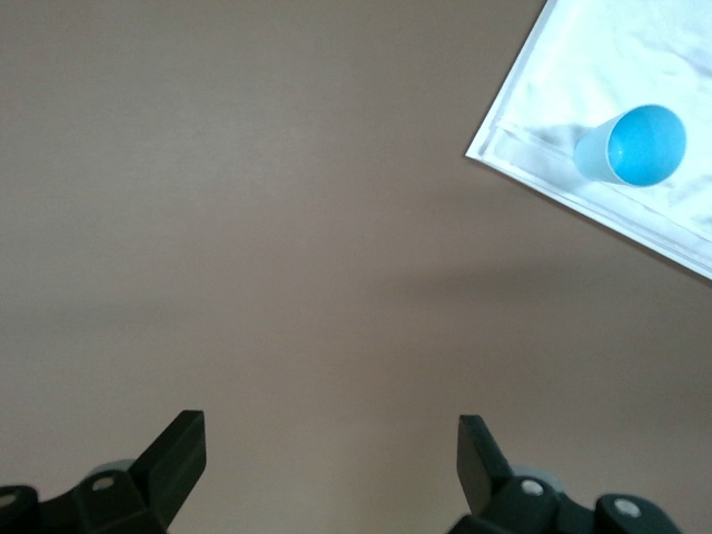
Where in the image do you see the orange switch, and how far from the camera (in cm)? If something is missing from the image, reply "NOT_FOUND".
NOT_FOUND
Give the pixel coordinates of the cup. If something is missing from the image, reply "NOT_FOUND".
[633, 145]
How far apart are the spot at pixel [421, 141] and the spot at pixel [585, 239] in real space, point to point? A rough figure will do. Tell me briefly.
That's roughly 23 cm.
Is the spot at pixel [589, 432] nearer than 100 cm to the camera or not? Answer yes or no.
yes
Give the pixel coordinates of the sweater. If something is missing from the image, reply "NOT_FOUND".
NOT_FOUND
